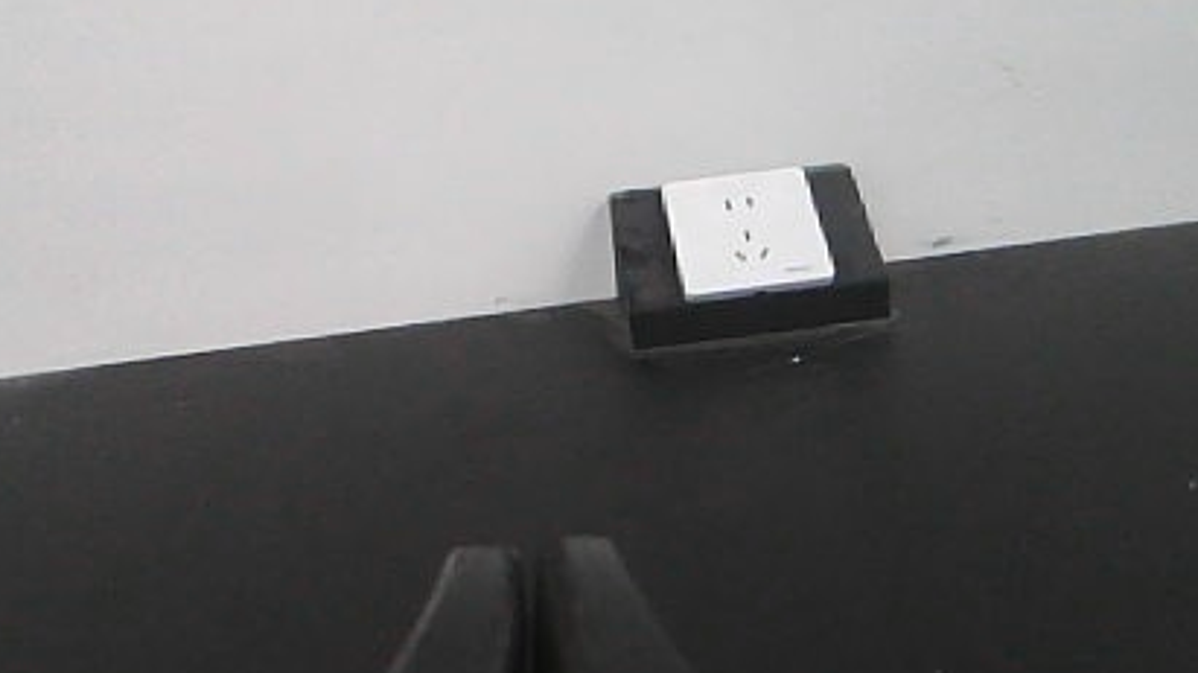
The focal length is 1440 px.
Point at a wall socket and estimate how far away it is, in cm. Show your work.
Pixel: (744, 228)
Edges: (673, 243), (821, 224)
Apparent size = √((821 - 673)² + (243 - 224)²) = 149 px
Physical size ≈ 8.4 cm
Distance = focal length × physical size / apparent size = 1440 × 8.4 / 149 = 81.2 cm
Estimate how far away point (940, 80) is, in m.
0.855
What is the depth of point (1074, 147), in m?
0.875
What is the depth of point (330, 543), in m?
0.628
